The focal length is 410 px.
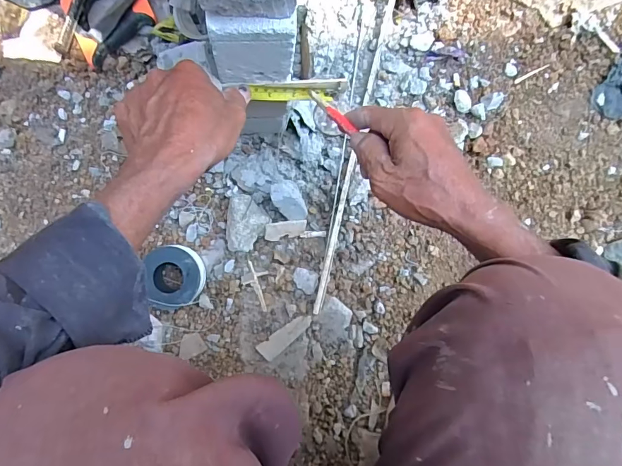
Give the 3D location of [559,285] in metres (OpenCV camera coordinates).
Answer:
(0.123, 0.026, 0.210)

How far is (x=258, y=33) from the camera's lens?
328 mm

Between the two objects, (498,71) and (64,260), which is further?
(498,71)

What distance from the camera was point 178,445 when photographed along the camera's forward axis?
153mm

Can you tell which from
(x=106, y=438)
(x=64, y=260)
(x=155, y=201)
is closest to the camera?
(x=106, y=438)

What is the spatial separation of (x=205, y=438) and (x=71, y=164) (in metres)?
0.528

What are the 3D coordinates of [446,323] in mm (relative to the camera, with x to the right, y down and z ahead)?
(74, 50, 230)

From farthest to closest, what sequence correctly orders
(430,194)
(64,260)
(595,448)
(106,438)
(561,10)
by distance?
(561,10) → (430,194) → (64,260) → (595,448) → (106,438)

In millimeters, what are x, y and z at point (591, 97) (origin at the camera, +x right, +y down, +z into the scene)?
(387, -188, 582)

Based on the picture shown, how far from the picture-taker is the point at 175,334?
22.54 inches

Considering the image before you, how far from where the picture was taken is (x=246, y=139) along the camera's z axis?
23.35 inches

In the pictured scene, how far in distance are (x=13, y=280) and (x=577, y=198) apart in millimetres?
661

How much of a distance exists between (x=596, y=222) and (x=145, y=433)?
0.632 meters

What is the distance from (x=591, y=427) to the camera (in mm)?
180

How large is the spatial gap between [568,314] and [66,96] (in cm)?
64.3

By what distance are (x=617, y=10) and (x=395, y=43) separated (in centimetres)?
30.2

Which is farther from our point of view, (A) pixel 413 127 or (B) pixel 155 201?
(A) pixel 413 127

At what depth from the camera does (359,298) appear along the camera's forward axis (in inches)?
23.78

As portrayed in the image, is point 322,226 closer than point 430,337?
No

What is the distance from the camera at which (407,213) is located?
340 millimetres

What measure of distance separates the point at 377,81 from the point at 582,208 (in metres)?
0.339

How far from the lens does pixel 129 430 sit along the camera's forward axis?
0.482ft

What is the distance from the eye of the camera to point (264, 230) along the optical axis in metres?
0.573
